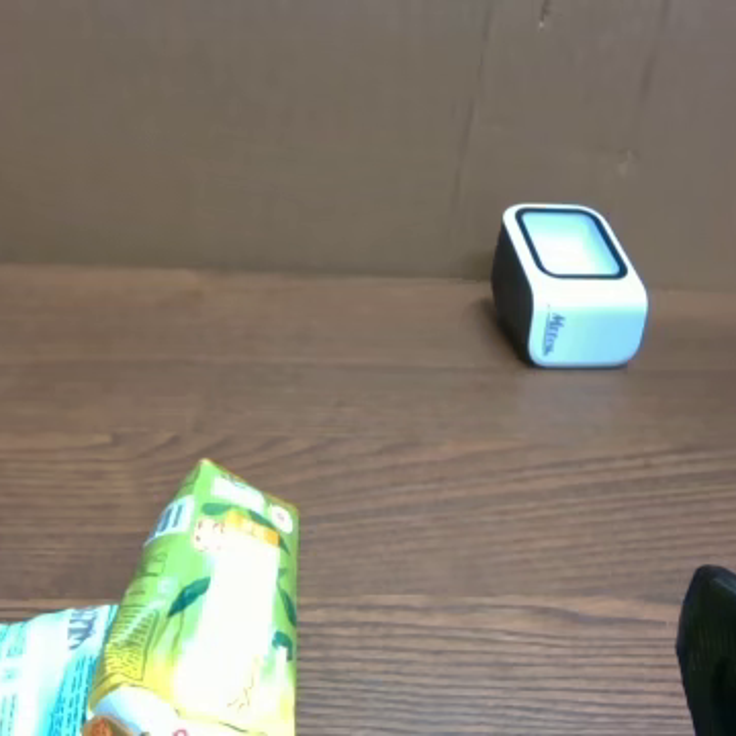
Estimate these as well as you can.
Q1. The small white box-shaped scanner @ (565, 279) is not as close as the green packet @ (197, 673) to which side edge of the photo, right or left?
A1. Left.

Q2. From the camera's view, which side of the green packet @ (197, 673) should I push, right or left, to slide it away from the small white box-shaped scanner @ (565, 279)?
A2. Right.

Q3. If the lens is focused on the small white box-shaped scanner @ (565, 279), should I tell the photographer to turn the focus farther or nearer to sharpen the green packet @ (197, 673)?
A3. Nearer.

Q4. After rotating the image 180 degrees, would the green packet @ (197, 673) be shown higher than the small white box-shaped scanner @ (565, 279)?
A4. Yes.

